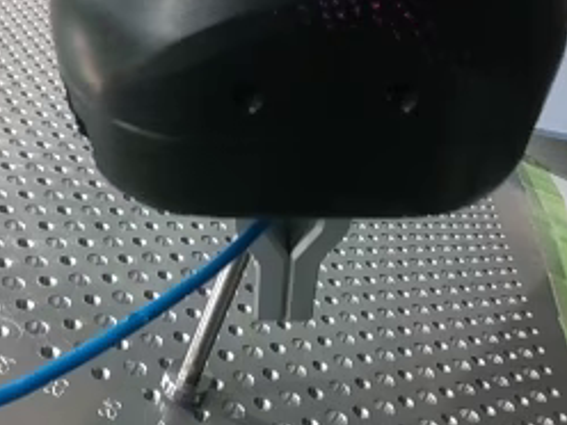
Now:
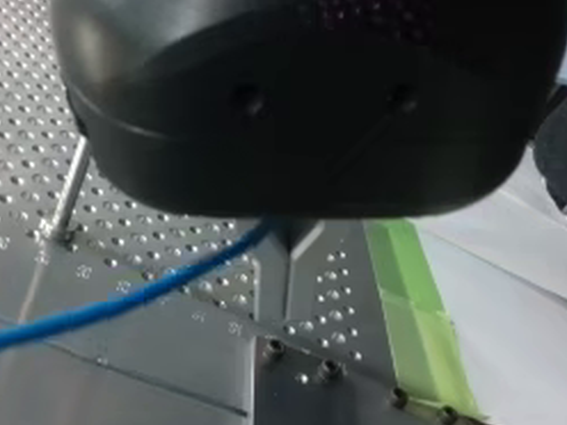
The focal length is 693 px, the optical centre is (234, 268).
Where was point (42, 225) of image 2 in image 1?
[164, 381]
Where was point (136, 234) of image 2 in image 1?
[285, 391]
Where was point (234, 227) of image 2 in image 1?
[413, 378]
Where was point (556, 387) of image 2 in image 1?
out of view
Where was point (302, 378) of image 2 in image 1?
out of view
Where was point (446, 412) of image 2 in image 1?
out of view
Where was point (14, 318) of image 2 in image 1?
out of view
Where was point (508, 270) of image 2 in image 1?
out of view
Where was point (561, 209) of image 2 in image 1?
out of view
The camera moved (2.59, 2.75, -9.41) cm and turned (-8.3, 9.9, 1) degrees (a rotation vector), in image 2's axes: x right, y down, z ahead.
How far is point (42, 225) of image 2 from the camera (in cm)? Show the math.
In image 1: (164, 381)
Lens distortion: small
Corrected for the turn = (164, 381) rotated by (8.3, -9.9, -1) degrees = (42, 284)
Disparity in y = 284 - 225 = 59 px
Pixels from centre = 284 - 268 = 16 px
Depth = (focal length * move down - pixels from centre * move ahead) / disparity = (693 * 2.75 - 16 * (-9.41)) / 59 = (1905.75 - (-150.56)) / 59 = 2056.31 / 59 = 34.9 cm
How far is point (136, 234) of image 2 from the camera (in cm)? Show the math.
In image 1: (285, 391)
Lens distortion: small
Corrected for the turn = (285, 391) rotated by (8.3, -9.9, -1) degrees = (166, 289)
Disparity in y = 289 - 234 = 55 px
Pixels from centre = 289 - 268 = 21 px
Depth = (focal length * move down - pixels from centre * move ahead) / disparity = (693 * 2.75 - 21 * (-9.41)) / 55 = (1905.75 - (-197.61)) / 55 = 2103.36 / 55 = 38.2 cm
